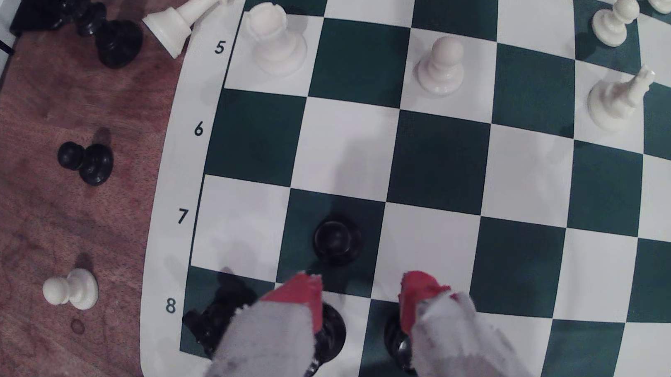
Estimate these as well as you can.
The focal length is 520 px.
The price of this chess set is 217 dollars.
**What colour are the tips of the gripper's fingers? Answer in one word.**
Red

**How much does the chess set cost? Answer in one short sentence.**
The chess set costs 217 dollars.

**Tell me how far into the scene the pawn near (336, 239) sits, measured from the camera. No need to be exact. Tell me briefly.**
Approximately 18 cm.

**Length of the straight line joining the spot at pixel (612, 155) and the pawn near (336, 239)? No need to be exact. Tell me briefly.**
About 12 cm, straight-line.

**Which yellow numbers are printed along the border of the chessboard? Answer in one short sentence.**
The numbers 5, 6, 7 and 8 are visible there, but they are black, not yellow.

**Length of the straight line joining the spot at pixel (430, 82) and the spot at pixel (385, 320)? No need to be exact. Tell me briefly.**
Somewhere around 9 cm.

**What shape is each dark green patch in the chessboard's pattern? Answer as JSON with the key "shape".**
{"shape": "square"}

